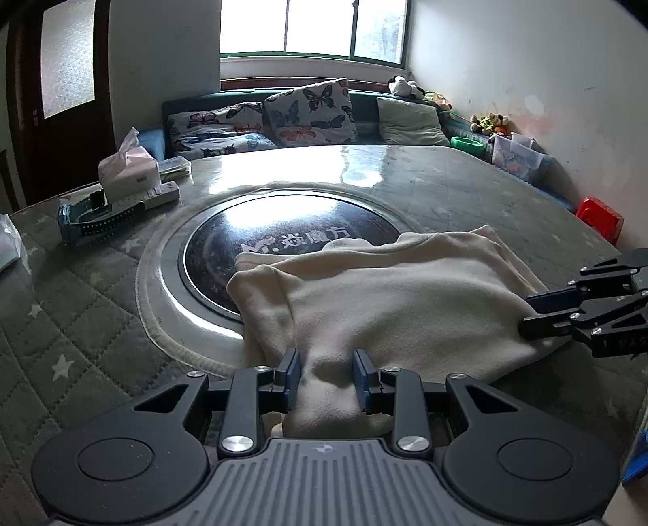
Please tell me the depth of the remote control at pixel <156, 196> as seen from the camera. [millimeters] 333 millimetres
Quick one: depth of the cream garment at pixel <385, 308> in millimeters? 183 millimetres
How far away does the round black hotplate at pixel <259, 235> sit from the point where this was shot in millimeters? 305 millimetres
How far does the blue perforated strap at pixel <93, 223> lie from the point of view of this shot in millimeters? 271 millimetres
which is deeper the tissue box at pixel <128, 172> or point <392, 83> point <392, 83>
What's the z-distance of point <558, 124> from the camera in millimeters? 1432 millimetres
